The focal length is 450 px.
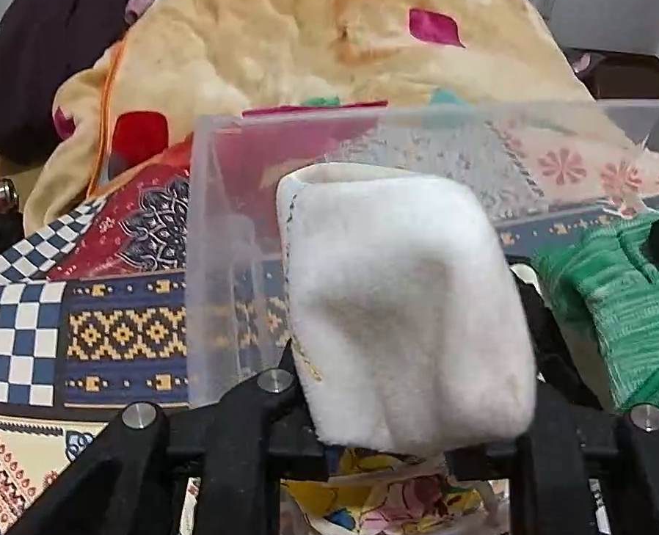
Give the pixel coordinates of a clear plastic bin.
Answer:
[222,178]

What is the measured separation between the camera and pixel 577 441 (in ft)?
0.212

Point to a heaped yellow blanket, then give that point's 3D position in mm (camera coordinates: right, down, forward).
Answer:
(340, 31), at (8, -323, 565)

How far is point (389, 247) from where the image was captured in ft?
0.250

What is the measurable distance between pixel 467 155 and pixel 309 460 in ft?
0.540

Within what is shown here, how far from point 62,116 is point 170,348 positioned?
0.443 meters

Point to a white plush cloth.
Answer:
(406, 303)

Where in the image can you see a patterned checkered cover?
(9, 340)

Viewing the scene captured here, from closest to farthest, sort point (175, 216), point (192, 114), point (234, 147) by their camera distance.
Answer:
point (234, 147) → point (175, 216) → point (192, 114)

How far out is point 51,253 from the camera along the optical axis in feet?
0.930

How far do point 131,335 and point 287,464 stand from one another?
0.147m

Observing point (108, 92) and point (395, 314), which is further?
point (108, 92)

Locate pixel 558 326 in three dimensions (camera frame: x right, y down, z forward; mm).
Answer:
(80, 24, 146)

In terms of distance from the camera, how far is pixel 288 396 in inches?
3.43

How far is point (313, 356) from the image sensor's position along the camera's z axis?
82 millimetres

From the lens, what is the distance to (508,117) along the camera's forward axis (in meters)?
0.187

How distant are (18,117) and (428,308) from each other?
0.698 meters

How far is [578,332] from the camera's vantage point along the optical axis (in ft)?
0.448

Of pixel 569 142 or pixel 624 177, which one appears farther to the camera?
pixel 624 177

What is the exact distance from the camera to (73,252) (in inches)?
11.52

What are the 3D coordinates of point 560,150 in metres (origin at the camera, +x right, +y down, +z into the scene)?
(0.121, -0.059, 0.210)
